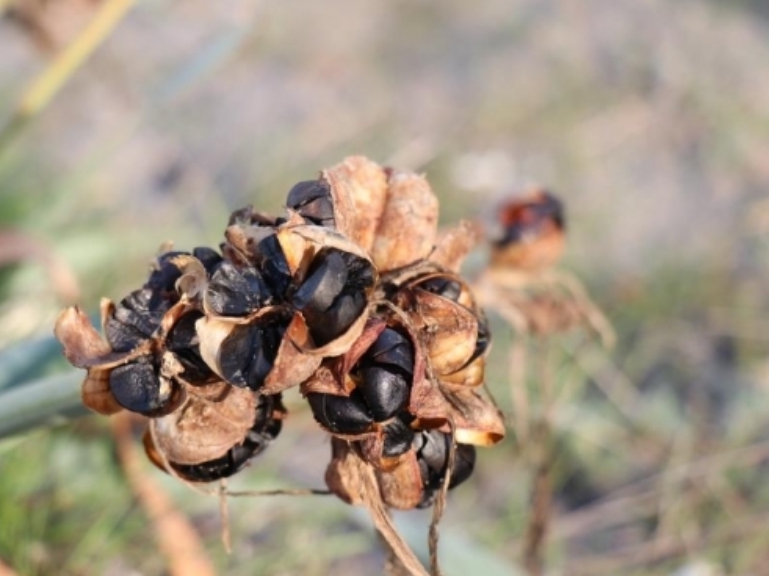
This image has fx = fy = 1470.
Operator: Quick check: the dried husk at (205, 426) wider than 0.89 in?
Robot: No
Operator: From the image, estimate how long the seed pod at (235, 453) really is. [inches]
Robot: 1.0
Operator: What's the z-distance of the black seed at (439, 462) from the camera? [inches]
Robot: 11.0
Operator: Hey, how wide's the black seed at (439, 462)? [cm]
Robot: 1.1
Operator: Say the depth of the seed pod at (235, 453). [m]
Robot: 0.285
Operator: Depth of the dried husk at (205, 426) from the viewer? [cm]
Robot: 27.6
